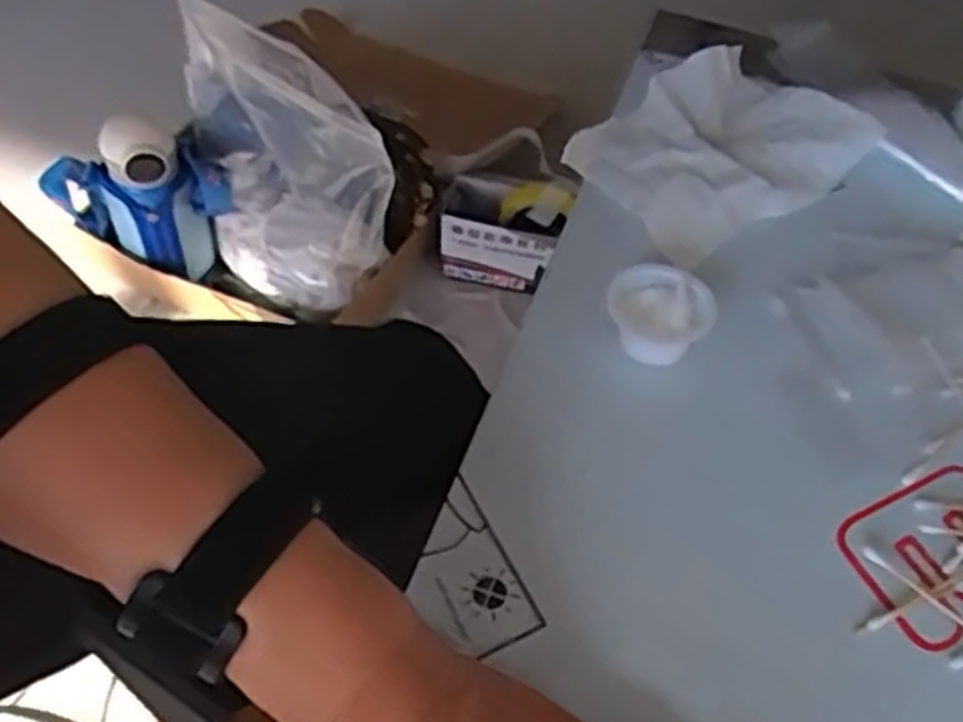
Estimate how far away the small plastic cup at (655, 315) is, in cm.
47.5
